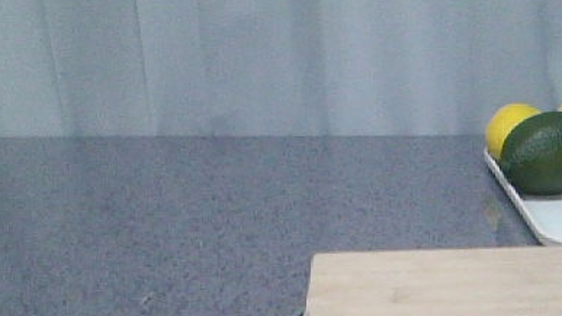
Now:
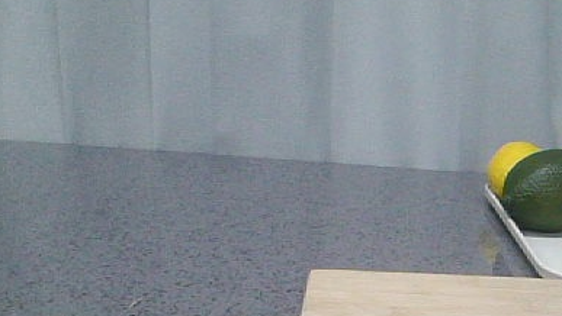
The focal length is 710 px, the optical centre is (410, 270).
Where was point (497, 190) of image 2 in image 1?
[496, 155]
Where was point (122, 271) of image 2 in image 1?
[131, 267]
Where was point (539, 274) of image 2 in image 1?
[539, 241]
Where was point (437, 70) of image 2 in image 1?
[430, 36]
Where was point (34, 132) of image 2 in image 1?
[34, 128]
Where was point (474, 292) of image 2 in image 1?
[475, 266]
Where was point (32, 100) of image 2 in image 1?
[29, 96]
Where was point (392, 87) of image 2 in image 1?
[386, 57]
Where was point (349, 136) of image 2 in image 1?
[346, 110]
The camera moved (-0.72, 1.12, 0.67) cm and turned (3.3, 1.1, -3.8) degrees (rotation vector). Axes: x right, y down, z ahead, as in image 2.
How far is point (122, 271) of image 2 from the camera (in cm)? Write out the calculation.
Match in image 1: (131, 267)
Lens distortion: small
Without the rotation = (131, 267) rotated by (-3.3, -1.1, 3.8) degrees = (114, 289)
Disparity in y = 289 − 271 = 18 px
Pixels from centre = 289 − 270 = 19 px
Depth = (focal length × move down − pixels from centre × move ahead) / disparity = (710 × 1.12 − 19 × 0.67) / 18 = (795.2 − 12.73) / 18 = 782.47 / 18 = 43.5 cm
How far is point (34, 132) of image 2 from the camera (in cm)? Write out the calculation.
Match in image 1: (34, 128)
Lens distortion: small
Without the rotation = (34, 128) rotated by (-3.3, -1.1, 3.8) degrees = (30, 144)
Disparity in y = 144 − 132 = 12 px
Pixels from centre = 144 − 270 = -126 px
Depth = (focal length × move down − pixels from centre × move ahead) / disparity = (710 × 1.12 − (-126) × 0.67) / 12 = (795.2 − (-84.42)) / 12 = 879.62 / 12 = 73.3 cm
